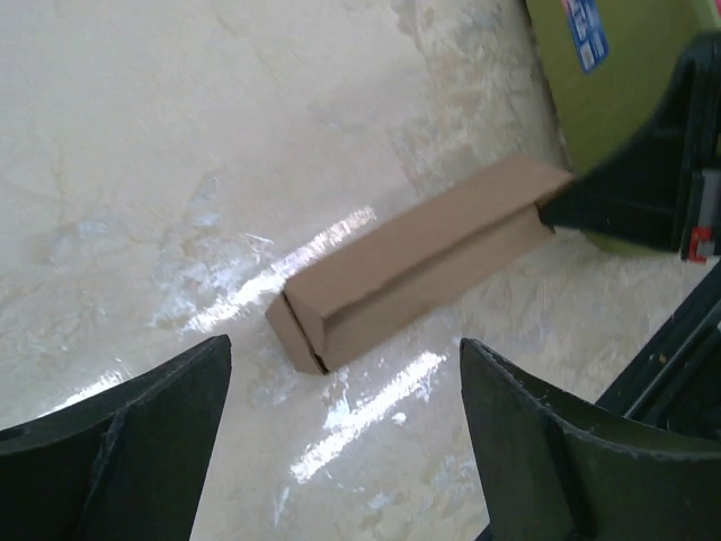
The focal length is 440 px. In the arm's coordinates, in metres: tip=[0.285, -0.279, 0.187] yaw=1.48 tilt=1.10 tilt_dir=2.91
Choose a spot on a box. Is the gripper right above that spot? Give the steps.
Box: pixel (349, 301)
Going straight down, the gripper lands at: (300, 359)
Offset right in the picture ~ 0.015 m
Offset up in the picture ~ 0.024 m
Picture right, in the arm's axes = (cos(yaw), sin(yaw)) = (cos(1.48), sin(1.48)) = (0.091, 0.996)
Picture up, in the arm's axes = (-sin(yaw), cos(yaw)) = (-0.996, 0.091)
Move = offset right * picture right + offset up * picture up = 0.015 * (0.091, 0.996) + 0.024 * (-0.996, 0.091) = (-0.023, 0.017) m
New position = tip + move = (0.285, -0.279) + (-0.023, 0.017) = (0.262, -0.262) m
Distance to move = sqrt((-0.023)**2 + 0.017**2) = 0.029 m
Lined up (within 0.02 m)? 0.029 >= 0.02, so no
